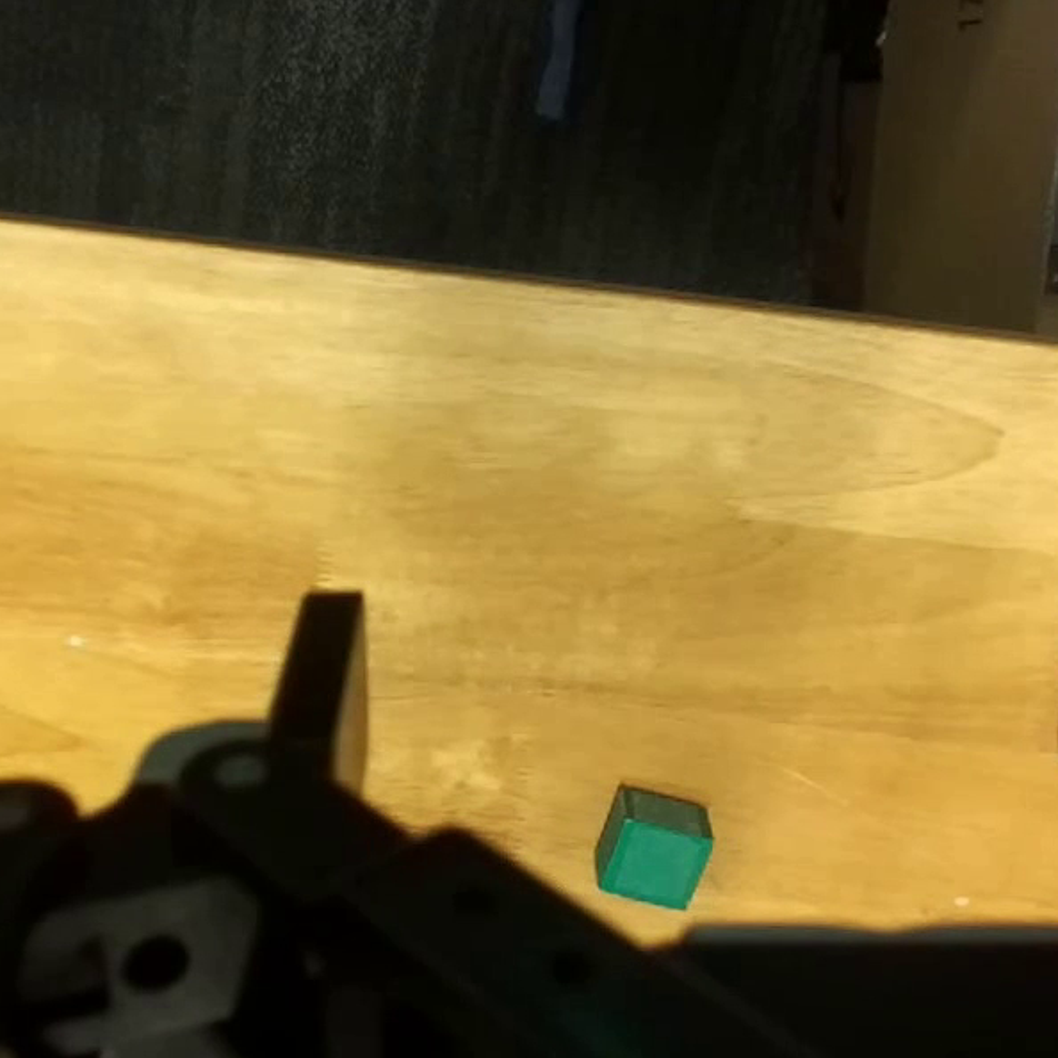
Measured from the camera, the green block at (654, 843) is 477 millimetres away.
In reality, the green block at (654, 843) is 39 millimetres wide.
